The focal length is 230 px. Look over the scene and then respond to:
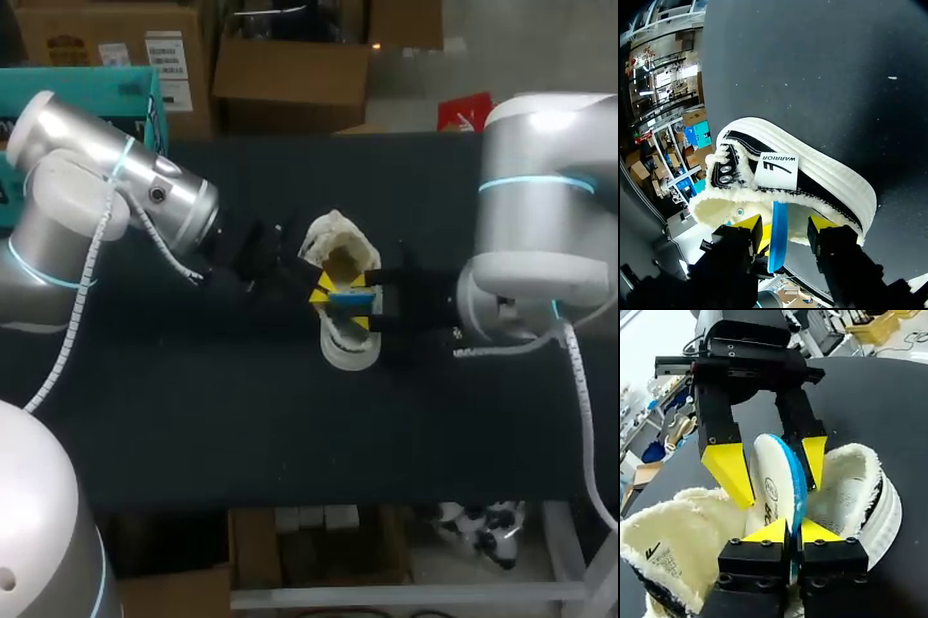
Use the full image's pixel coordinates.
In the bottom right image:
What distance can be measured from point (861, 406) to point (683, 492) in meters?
0.212

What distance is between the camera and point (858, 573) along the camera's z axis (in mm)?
75

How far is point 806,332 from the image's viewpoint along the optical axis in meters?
1.241

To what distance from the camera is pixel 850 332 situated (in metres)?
1.840

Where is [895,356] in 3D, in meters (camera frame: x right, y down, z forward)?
(1.007, -0.882, 1.522)

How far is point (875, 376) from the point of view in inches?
10.29

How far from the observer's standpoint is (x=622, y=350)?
3.361 meters

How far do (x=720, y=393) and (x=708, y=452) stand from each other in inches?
1.65

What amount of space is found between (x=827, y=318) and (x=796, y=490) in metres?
2.048

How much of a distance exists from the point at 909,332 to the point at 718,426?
2333 mm

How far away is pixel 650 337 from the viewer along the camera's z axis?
348.5 cm

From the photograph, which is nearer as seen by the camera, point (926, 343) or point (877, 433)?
point (877, 433)

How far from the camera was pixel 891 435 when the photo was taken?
0.627ft

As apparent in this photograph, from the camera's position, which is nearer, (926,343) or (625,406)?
(926,343)

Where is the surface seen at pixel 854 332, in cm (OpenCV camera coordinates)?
(76.3, -127.5, 181.4)

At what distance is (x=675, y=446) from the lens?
122.3 centimetres

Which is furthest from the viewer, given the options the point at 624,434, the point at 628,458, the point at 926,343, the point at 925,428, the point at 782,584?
the point at 624,434

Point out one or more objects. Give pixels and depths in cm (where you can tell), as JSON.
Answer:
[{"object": "insole", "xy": [775, 473], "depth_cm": 11.8}, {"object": "shoe", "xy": [864, 495]}]
